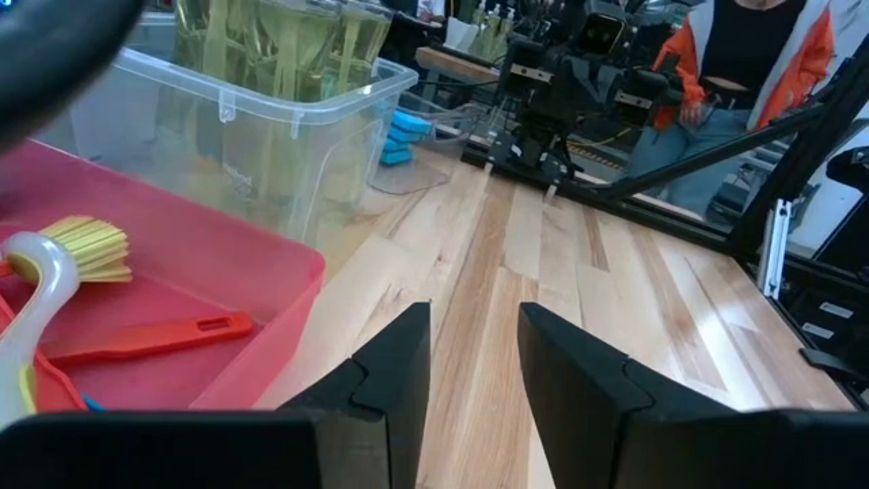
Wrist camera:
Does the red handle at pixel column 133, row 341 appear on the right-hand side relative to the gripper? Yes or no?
no
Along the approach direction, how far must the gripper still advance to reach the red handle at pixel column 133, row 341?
about 123 millimeters
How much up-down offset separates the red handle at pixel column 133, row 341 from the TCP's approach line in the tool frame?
82 millimeters down
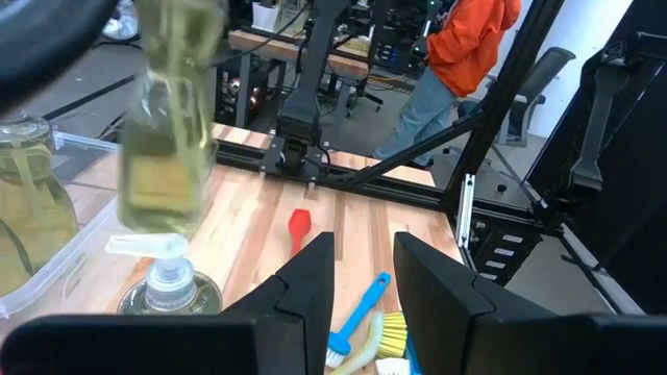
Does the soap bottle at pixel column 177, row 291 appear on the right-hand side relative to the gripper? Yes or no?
no
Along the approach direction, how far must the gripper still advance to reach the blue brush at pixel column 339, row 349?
about 236 millimeters
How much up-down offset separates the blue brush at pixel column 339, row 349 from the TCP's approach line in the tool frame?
280 millimeters down
